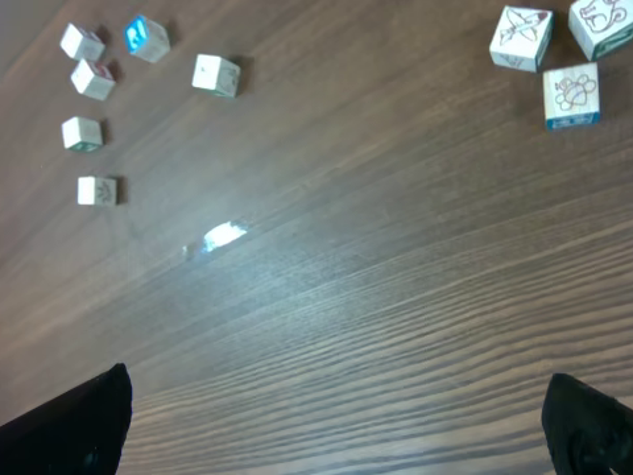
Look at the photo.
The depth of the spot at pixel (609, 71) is 269 mm.
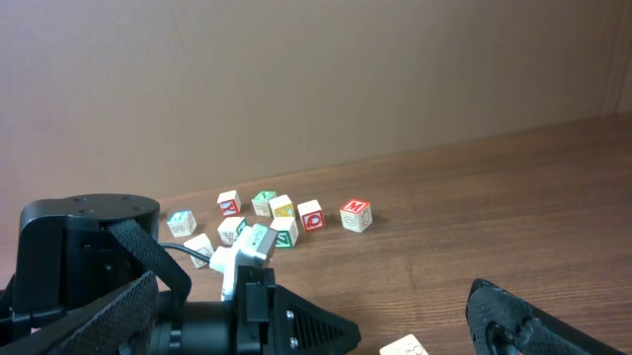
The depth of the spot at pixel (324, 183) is 575 mm.
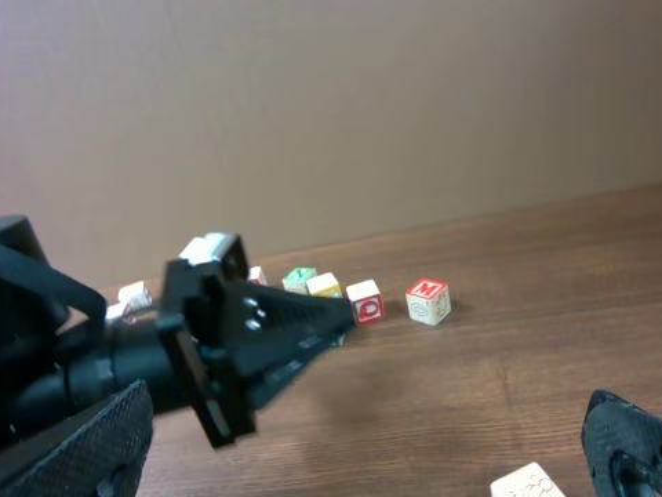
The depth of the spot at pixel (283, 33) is 538 mm.
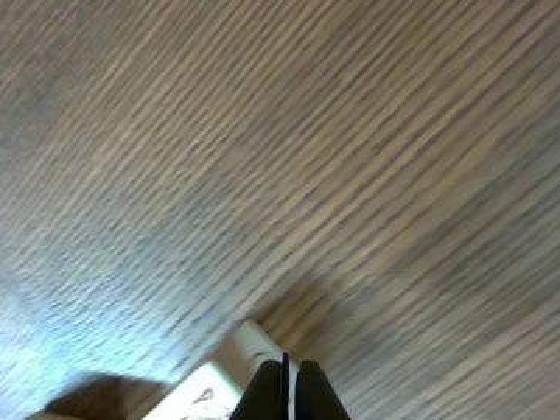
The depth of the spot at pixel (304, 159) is 132 mm.
